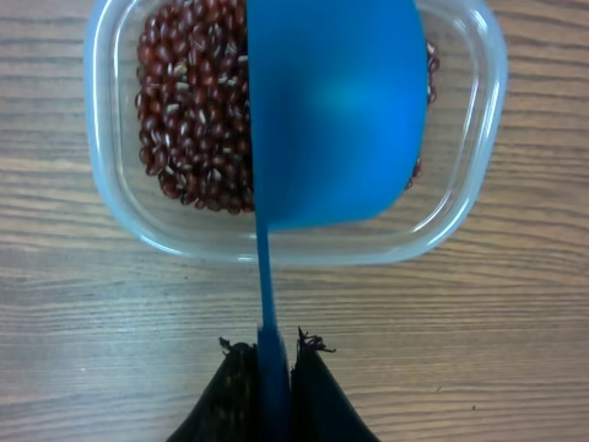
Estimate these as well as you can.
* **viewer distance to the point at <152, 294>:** 24.7 centimeters.
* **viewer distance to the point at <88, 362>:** 25.8 centimeters.
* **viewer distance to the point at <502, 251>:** 28.1 centimeters.
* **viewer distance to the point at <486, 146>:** 16.6 centimeters.
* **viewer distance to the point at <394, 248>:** 18.5 centimeters.
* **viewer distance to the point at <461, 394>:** 32.9 centimeters.
